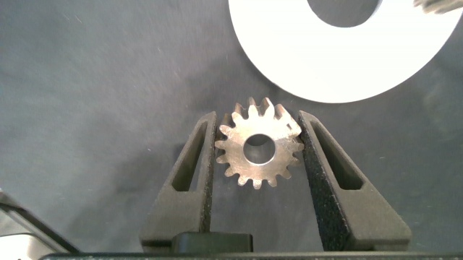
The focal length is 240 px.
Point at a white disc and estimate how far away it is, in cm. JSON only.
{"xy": [317, 61], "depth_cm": 14.5}
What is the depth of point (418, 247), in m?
0.17
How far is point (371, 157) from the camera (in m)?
0.16
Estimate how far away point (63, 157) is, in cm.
17.3
